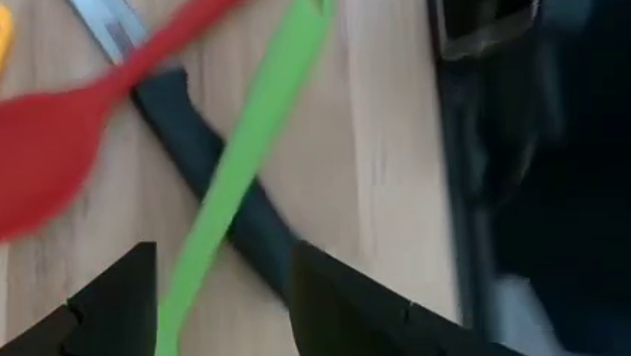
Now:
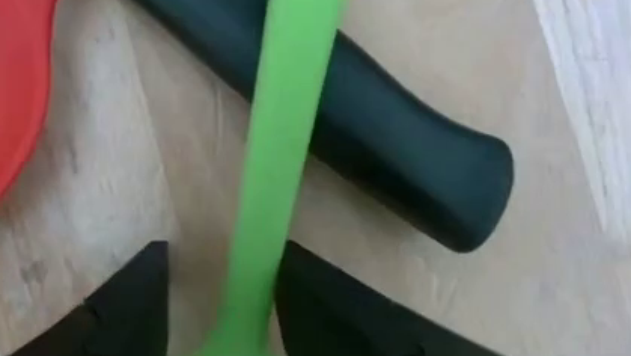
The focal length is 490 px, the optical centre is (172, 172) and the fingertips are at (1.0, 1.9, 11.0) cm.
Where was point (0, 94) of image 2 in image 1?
[59, 157]
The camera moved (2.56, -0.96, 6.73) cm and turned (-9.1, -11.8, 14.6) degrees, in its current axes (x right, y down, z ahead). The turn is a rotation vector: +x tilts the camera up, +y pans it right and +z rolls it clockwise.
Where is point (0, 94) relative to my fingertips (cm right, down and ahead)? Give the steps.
Match in image 1: (59, 157)
Lens distortion: small
Corrected for the turn = (59, 157) rotated by (9.1, 11.8, -14.6) degrees = (150, 96)
Parallax in x = 150 - 0 = 150 px
Pixels from centre = 150 - 172 = -22 px
Depth = (focal length * move right - pixels from centre * move ahead) / parallax = (490 * 2.56 - (-22) * 6.73) / 150 = (1254.4 - (-148.06)) / 150 = 1402.46 / 150 = 9.3 cm
Right of the camera = (x - centre x) * depth / focal length = (0 - 172) * 9.3 / 490 = -3.3 cm
Down from the camera = (y - centre y) * depth / focal length = (94 - 172) * 9.3 / 490 = -1.5 cm
Offset = (right, down, depth) - fingertips = (-3.3, -1.5, 9.3) - (1.0, 1.9, 11.0) = (-4.3, -3.4, -1.7) cm
Would closing now pinch that exact spot? no
